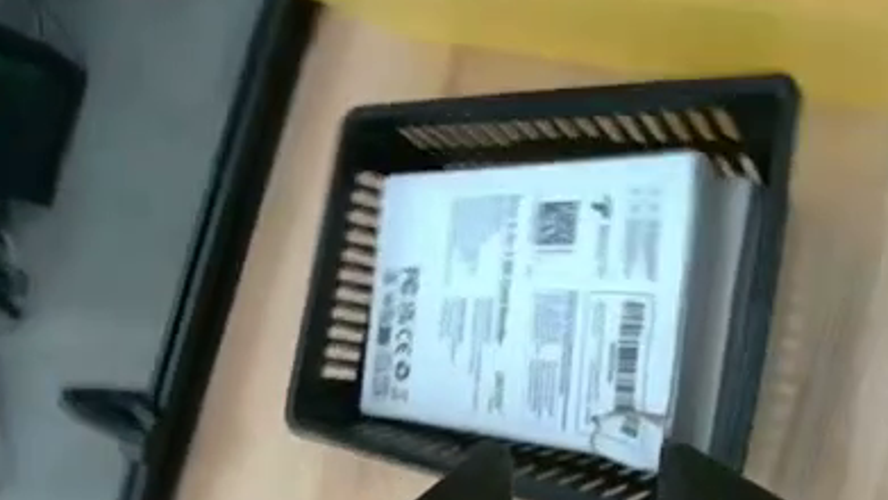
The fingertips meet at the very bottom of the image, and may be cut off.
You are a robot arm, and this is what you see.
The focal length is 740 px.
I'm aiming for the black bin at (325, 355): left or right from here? left
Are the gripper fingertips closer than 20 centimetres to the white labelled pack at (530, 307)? yes
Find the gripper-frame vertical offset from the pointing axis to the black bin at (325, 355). down: 3.3 centimetres
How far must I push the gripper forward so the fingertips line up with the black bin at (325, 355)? 14.2 centimetres
